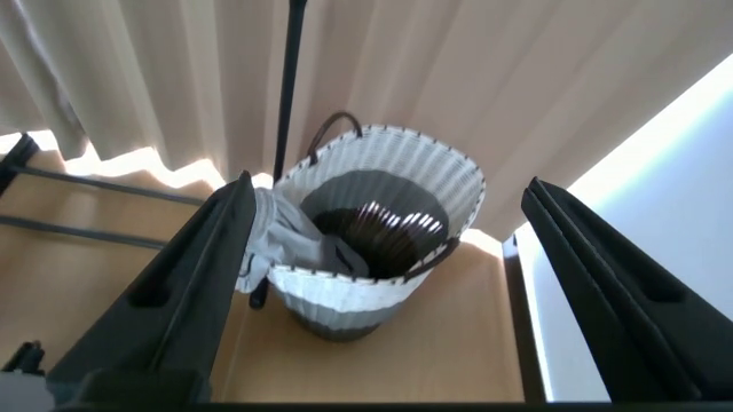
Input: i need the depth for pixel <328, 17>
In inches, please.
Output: 28.6 inches
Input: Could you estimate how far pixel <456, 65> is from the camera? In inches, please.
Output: 31.7 inches
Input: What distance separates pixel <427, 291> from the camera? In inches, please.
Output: 46.4 inches
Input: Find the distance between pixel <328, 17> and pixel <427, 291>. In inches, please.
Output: 32.6 inches
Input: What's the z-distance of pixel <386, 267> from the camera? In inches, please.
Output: 43.7 inches
